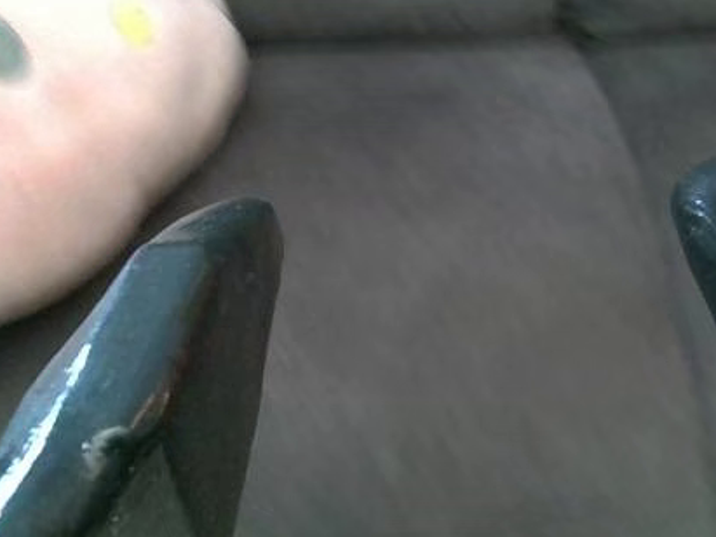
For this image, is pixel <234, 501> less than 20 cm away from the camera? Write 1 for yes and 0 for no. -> 1
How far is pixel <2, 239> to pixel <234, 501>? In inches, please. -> 14.0 in
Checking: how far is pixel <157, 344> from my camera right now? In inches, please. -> 2.5 in
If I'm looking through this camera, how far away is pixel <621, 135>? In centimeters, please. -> 58.0 cm
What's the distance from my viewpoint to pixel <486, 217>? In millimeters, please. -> 497 mm
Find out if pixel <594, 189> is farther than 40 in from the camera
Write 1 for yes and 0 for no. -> 0
